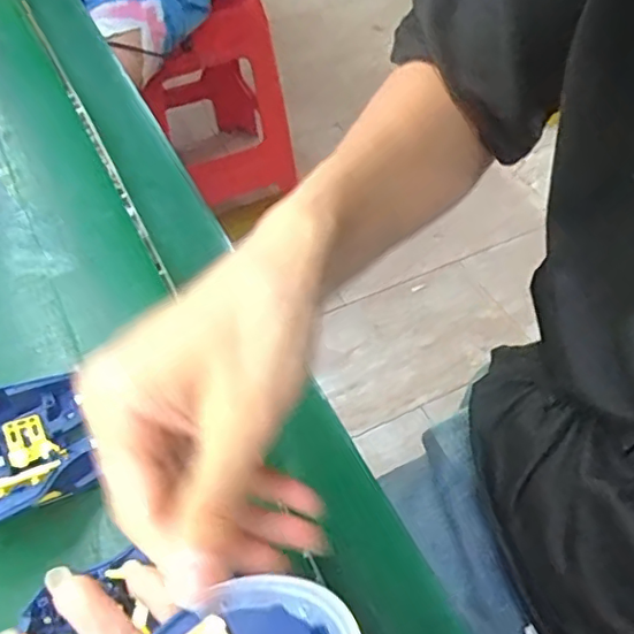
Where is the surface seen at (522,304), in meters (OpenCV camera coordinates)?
(0.445, -0.023, 1.400)

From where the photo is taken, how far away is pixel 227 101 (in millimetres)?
1745

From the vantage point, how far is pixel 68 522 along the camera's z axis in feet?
1.125

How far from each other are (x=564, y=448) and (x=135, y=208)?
0.356 metres

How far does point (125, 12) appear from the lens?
1.082 metres

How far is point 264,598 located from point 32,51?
646 millimetres

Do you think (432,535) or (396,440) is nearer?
(432,535)

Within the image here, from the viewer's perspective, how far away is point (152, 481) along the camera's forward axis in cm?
21.2

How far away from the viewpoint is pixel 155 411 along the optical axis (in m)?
0.212

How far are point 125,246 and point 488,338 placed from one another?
98.2 cm

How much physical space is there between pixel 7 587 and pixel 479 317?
1.204 meters

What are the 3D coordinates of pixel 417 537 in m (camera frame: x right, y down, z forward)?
(0.066, 0.146, 0.413)

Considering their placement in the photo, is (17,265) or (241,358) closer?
(241,358)

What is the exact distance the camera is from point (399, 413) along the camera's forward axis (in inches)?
48.02

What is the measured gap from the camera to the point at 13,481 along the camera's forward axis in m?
0.322

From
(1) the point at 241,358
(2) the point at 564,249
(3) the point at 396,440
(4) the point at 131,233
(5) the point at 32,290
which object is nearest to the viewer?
(1) the point at 241,358

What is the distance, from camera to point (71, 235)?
1.601 feet

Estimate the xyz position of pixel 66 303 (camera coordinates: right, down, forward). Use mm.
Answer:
(-170, -8, 448)

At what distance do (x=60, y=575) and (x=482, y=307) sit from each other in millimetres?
1291

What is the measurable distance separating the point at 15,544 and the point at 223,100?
5.082ft

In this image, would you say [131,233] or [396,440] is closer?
[131,233]

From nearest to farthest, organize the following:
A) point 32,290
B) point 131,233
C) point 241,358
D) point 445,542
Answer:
point 241,358 < point 445,542 < point 32,290 < point 131,233

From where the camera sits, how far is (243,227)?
4.936ft
